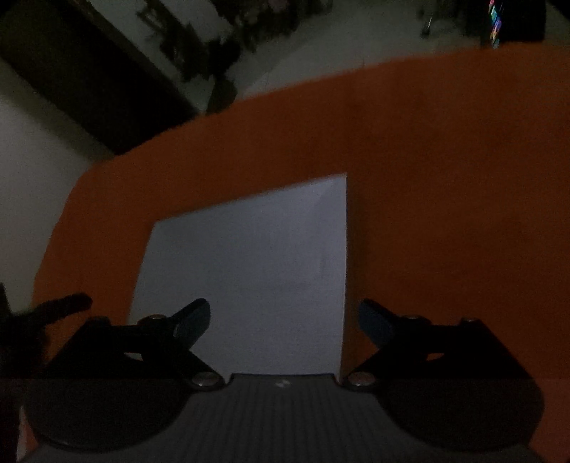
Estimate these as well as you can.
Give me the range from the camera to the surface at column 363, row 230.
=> 0.331 m
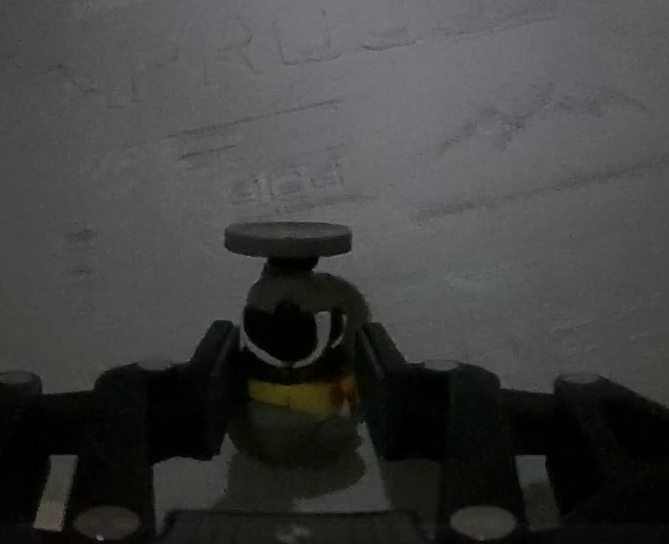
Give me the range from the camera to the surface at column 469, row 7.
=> 0.243 m
